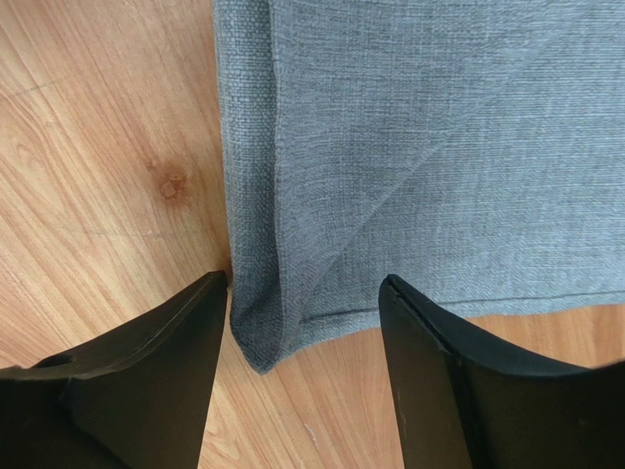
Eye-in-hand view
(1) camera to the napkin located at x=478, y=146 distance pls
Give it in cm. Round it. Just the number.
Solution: 15
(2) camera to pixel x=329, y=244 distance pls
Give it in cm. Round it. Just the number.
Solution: 15
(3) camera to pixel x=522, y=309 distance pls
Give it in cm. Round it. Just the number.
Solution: 18
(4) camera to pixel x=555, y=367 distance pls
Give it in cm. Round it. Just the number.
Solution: 7
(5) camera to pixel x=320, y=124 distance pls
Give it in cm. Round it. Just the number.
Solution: 13
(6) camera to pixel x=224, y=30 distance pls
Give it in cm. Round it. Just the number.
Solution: 11
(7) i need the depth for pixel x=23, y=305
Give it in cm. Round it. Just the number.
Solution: 14
